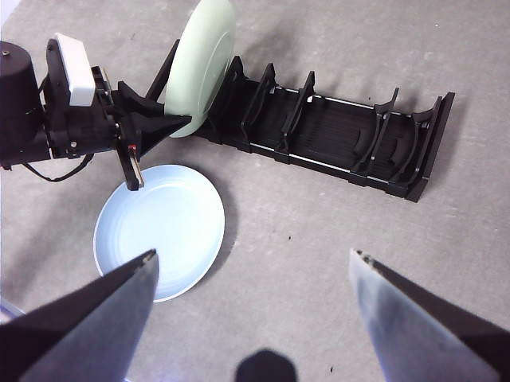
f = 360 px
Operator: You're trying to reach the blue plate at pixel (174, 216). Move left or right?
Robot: Confirmed: left.
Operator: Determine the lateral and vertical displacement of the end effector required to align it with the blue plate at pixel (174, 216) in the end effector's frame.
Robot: Move 5.1 inches to the left and 6.3 inches down.
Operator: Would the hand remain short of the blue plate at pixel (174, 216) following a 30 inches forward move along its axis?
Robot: no
